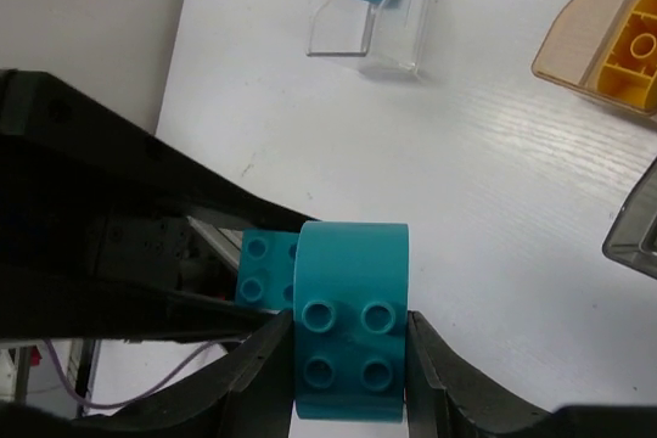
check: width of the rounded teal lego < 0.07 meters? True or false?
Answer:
True.
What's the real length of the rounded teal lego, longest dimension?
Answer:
0.056 meters.
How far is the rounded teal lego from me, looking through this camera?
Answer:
0.129 meters.
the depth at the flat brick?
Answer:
0.187 meters.
